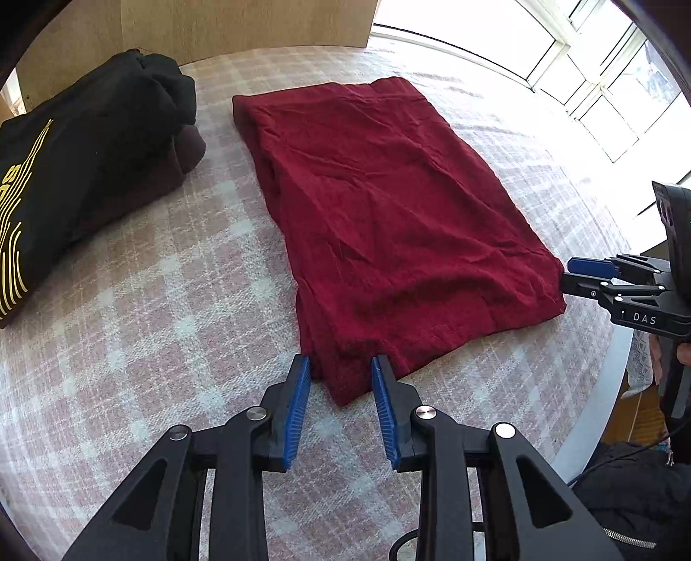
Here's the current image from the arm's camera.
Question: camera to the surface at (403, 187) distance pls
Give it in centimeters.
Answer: 16.6

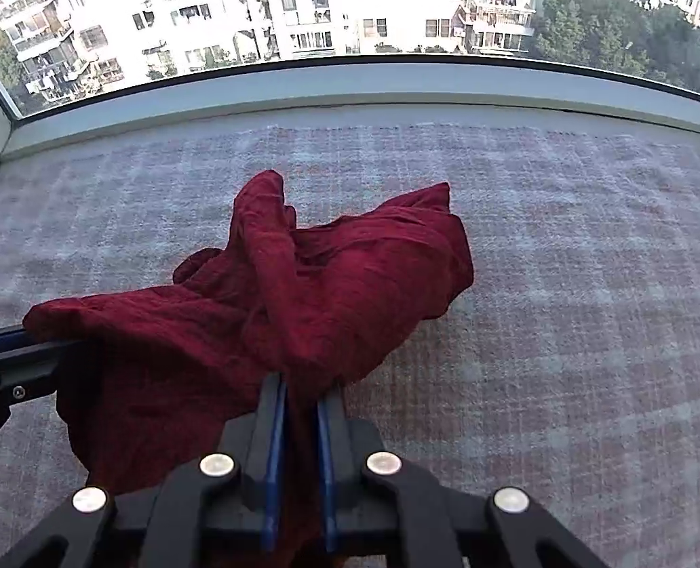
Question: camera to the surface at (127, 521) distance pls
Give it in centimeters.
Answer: 6.1

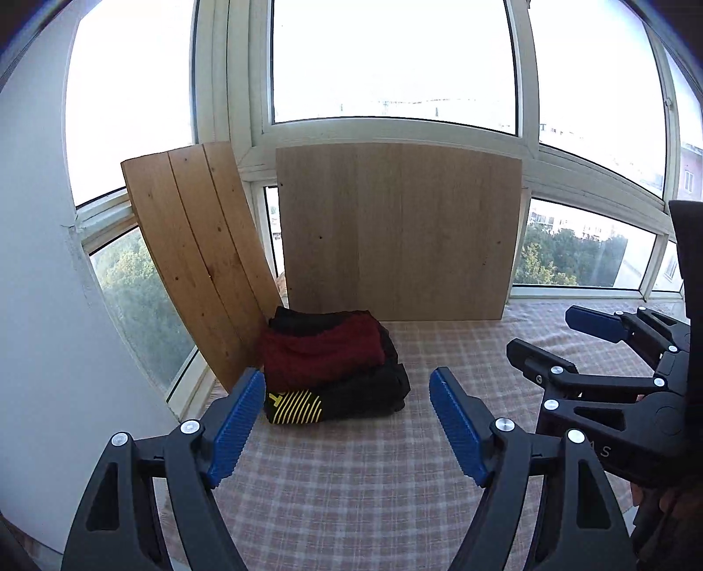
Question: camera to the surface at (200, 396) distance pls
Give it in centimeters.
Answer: 44.6

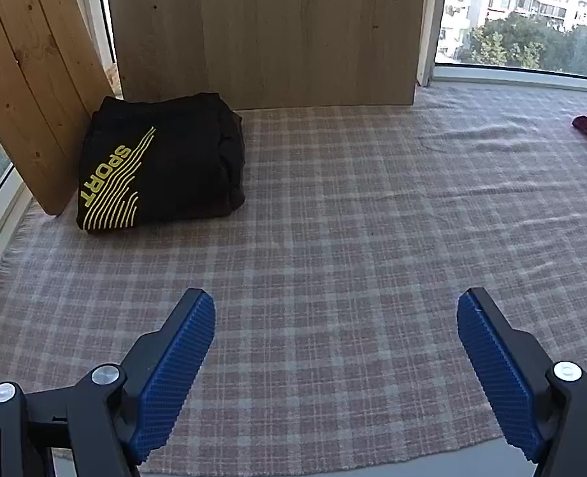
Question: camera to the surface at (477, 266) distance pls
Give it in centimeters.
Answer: 43.7

